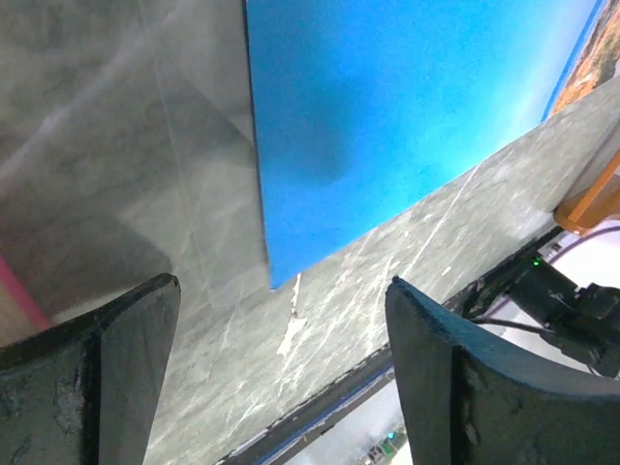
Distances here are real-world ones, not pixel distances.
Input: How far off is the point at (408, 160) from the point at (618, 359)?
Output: approximately 15.6 inches
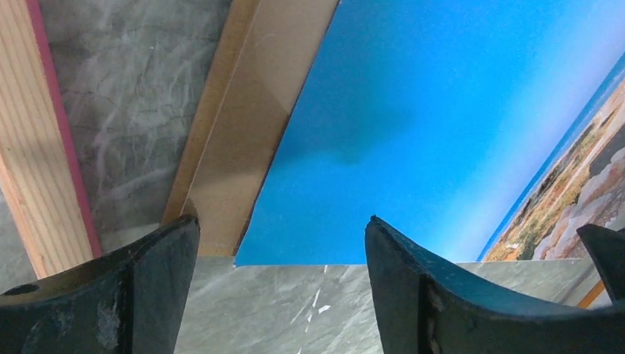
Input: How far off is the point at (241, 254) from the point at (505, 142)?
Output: approximately 6.4 inches
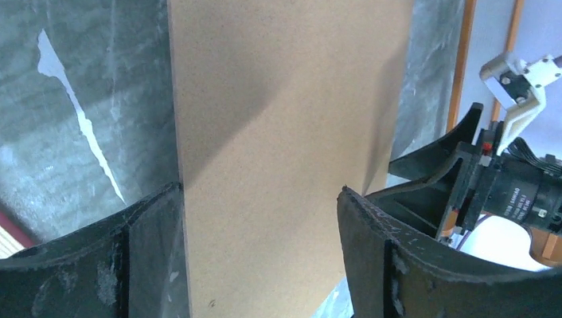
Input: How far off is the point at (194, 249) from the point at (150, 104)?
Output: approximately 3.5 inches
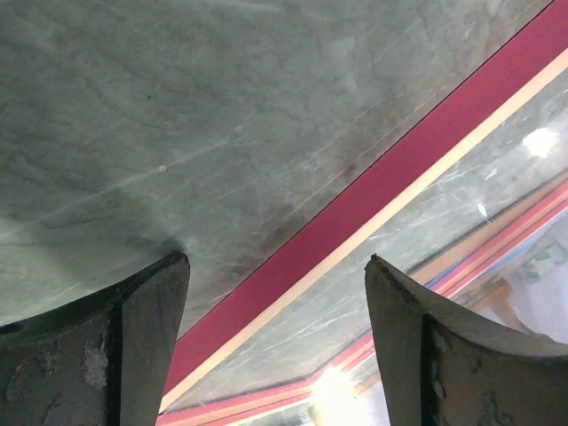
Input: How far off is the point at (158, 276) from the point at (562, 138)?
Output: approximately 12.7 inches
